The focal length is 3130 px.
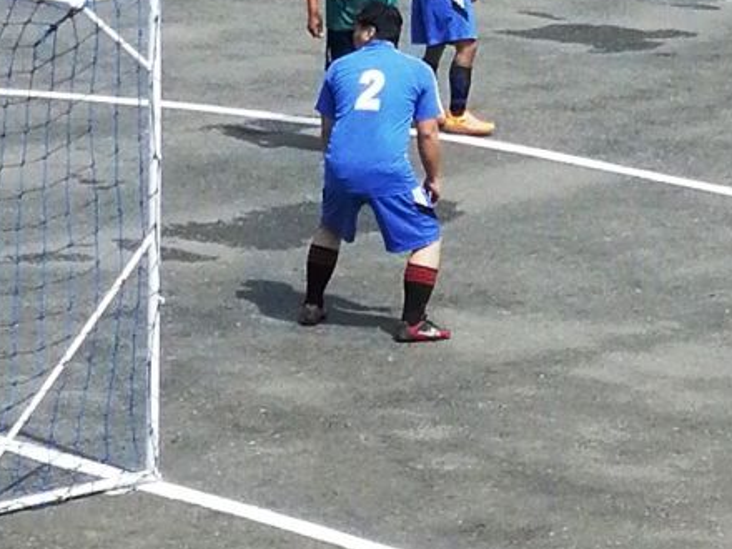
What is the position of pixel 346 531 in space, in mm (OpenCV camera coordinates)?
(-79, 1078, 13175)

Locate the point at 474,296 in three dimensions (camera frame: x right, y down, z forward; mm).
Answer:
(575, 118, 16489)

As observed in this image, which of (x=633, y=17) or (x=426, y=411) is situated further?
(x=633, y=17)

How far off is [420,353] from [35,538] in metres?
3.03

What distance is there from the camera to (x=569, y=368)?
15.3 metres

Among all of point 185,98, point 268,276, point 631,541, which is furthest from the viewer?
point 185,98

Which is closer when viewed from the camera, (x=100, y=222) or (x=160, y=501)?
(x=160, y=501)

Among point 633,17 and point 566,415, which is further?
point 633,17

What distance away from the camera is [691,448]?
46.6 ft

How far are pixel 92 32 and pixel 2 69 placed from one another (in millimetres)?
1170

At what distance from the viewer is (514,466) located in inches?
549

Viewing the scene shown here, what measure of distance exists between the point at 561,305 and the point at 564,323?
0.32m

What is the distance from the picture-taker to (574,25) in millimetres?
22755

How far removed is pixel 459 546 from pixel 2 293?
172 inches

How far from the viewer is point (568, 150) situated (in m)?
19.4

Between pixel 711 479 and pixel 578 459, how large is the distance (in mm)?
628

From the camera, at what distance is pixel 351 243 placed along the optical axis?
17.3 meters

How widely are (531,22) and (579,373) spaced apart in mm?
7958

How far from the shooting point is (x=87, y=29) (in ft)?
72.5

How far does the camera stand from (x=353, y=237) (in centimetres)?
1598

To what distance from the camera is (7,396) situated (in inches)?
589

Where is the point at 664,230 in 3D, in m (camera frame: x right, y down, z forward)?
(1.69, -0.25, 17.67)

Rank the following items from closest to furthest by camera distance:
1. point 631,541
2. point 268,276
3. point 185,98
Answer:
point 631,541, point 268,276, point 185,98
